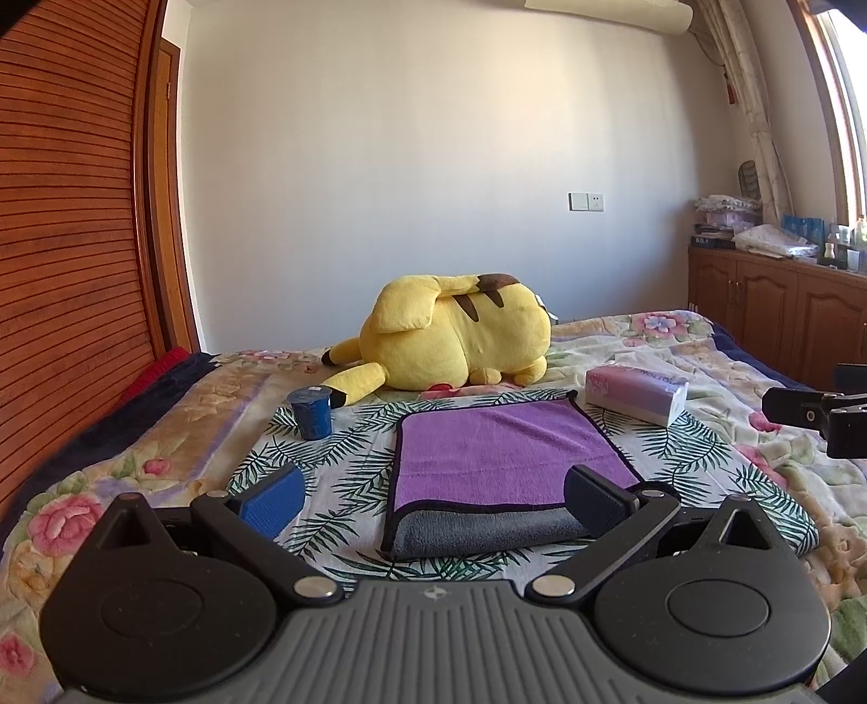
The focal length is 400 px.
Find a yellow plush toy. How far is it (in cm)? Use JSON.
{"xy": [455, 341], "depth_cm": 75.6}
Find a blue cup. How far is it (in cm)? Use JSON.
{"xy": [312, 415], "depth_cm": 55.0}
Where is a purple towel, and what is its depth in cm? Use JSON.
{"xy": [499, 450], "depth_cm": 50.0}
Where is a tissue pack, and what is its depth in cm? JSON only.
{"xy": [637, 393], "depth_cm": 53.9}
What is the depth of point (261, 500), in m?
0.104
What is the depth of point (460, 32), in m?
1.324
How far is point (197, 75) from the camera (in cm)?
130.3
